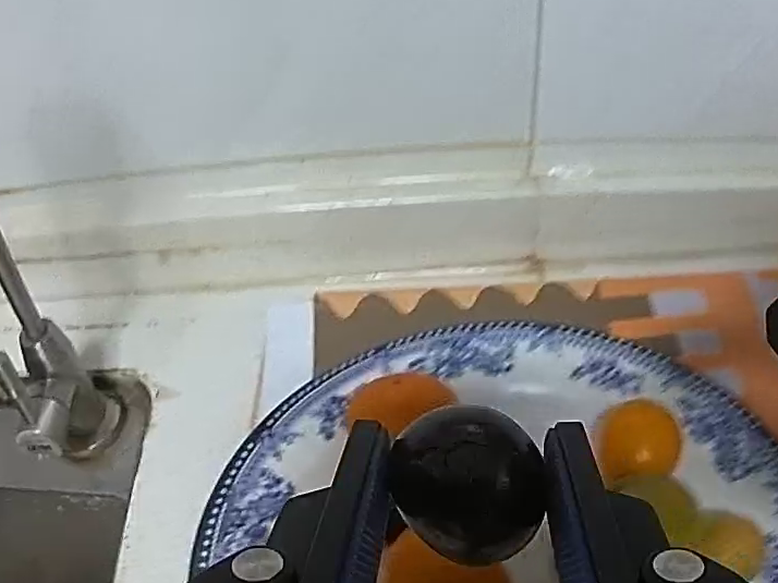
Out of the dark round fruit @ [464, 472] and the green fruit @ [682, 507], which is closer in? dark round fruit
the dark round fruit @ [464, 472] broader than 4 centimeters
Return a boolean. false
